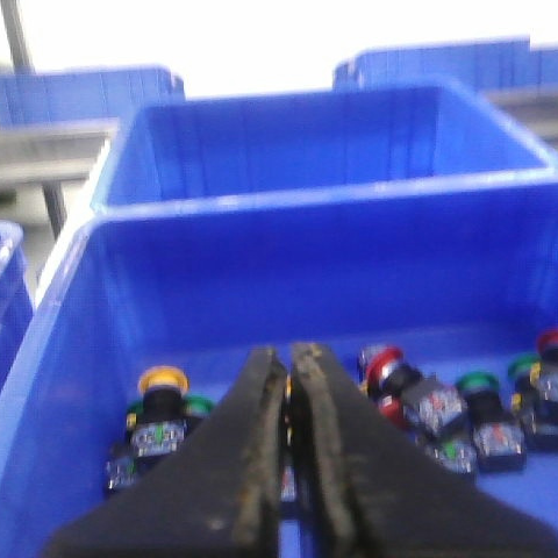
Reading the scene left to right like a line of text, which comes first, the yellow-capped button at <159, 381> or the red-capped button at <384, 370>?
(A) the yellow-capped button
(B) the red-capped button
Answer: (A) the yellow-capped button
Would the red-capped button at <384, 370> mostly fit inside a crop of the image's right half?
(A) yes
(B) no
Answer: (A) yes
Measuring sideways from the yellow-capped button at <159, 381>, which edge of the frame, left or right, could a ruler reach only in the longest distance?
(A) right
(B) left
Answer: (A) right
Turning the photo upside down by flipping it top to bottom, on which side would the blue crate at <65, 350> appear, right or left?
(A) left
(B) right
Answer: (A) left
